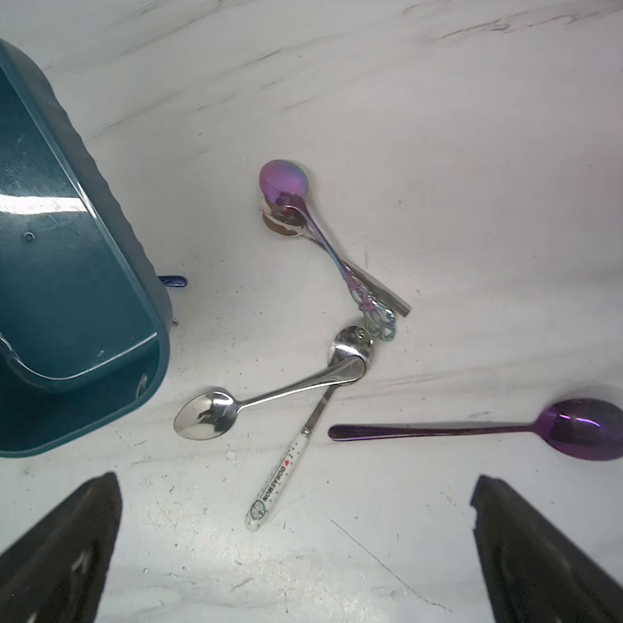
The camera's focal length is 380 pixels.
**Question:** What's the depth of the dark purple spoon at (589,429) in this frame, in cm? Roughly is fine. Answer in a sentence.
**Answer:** The camera is 26 centimeters from the dark purple spoon at (589,429).

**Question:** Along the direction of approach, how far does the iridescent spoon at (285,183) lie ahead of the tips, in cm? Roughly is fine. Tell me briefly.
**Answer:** Looks like 30 centimeters.

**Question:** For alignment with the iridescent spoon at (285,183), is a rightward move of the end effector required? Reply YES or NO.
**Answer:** NO

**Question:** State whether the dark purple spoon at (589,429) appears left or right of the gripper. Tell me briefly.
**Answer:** Right.

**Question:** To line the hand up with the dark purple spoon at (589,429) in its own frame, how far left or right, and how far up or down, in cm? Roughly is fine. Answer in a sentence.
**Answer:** The alignment correction needed for the dark purple spoon at (589,429) in the tool frame is 20 centimeters to the right and 11 centimeters down.

